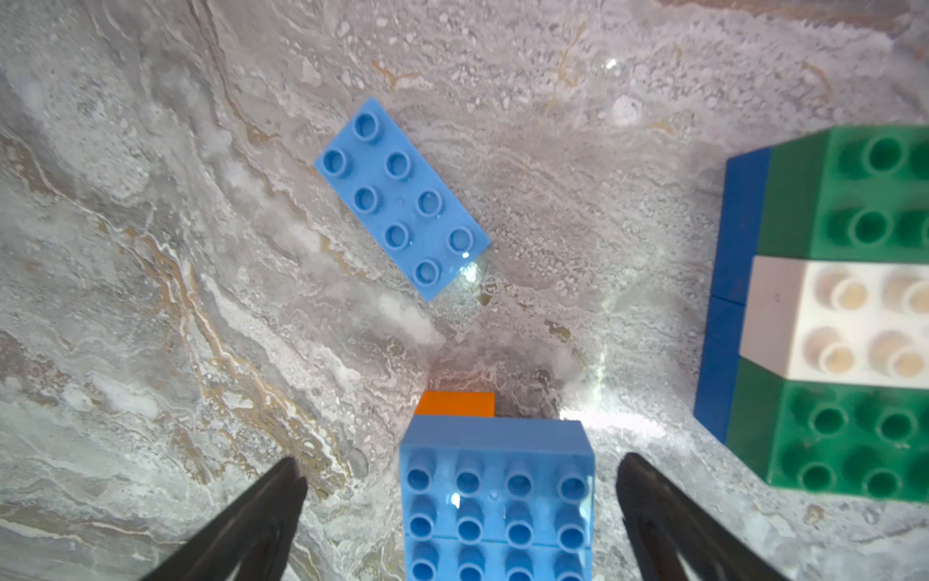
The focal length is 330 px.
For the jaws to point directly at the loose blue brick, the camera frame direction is up.
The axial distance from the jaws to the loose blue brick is 5.4 centimetres.
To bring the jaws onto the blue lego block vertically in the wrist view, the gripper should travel 1.6 centimetres down.
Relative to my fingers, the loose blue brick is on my left.
